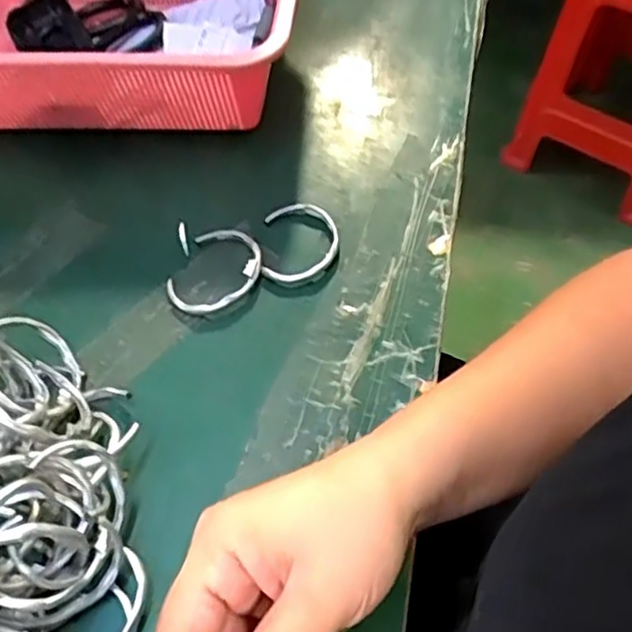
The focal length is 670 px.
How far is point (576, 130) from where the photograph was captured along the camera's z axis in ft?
4.340

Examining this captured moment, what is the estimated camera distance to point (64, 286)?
1.460 ft

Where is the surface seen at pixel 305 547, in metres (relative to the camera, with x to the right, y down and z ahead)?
(-0.004, 0.080, 0.226)

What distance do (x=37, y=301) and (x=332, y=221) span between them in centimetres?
19.7

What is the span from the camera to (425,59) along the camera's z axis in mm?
553

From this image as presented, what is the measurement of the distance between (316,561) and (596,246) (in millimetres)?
1293

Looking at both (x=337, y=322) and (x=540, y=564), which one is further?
(x=337, y=322)

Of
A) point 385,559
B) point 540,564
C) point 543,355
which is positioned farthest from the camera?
point 543,355

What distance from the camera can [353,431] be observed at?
372 millimetres

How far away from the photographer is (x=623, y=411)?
0.726 feet

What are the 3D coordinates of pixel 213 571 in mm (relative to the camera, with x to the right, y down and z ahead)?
(-35, 88, 227)

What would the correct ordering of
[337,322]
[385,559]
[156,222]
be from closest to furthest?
[385,559] → [337,322] → [156,222]

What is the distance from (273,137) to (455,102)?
14.2 centimetres

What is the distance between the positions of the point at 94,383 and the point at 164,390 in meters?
0.045

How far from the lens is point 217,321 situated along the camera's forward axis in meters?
0.422

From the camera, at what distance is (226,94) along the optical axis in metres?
0.482

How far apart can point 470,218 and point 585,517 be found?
122.6 centimetres

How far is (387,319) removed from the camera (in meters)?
0.416

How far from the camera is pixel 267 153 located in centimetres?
51.3

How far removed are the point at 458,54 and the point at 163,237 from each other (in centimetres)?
28.6

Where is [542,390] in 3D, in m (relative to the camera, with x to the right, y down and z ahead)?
(0.097, 0.032, 0.280)

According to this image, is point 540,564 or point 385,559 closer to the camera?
point 540,564

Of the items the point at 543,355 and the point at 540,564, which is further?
the point at 543,355
